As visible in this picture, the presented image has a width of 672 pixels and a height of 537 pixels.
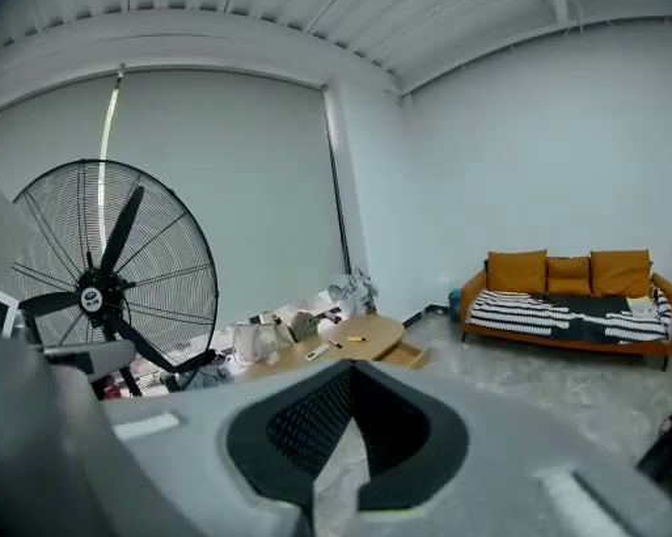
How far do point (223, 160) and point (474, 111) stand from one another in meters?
2.30

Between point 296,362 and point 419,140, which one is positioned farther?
point 419,140

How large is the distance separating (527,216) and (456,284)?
101.5cm

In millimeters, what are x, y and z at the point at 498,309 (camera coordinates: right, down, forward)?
(1194, 318, 1183)

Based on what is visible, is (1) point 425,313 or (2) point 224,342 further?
(1) point 425,313

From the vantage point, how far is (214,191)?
3.838 ft

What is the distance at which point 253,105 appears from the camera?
4.054 feet

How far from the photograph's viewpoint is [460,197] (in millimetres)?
1750

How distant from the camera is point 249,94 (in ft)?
3.95

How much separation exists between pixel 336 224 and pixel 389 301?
0.88 m

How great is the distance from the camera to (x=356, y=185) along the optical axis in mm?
1557

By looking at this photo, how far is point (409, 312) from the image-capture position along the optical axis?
2.02 metres

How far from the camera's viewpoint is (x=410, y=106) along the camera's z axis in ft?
6.13

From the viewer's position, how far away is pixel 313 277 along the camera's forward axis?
5.441ft

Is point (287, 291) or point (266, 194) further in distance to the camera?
point (287, 291)

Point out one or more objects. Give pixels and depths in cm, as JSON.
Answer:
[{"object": "table", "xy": [363, 337], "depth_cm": 116.1}]

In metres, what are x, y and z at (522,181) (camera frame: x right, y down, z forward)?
(1.632, -0.771, 1.233)

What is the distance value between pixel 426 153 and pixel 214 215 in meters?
2.18
